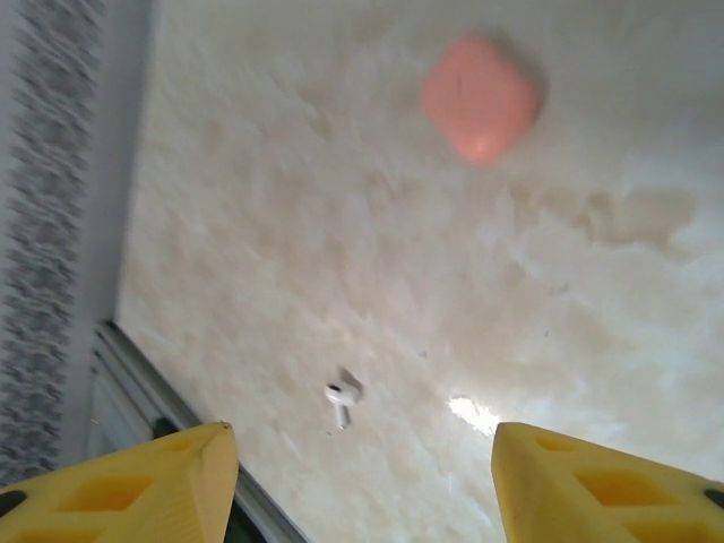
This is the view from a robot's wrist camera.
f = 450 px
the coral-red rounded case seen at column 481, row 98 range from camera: 8.1 inches.
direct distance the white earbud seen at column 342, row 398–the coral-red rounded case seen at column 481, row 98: 7.6 inches.
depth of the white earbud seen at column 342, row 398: 11.3 inches.
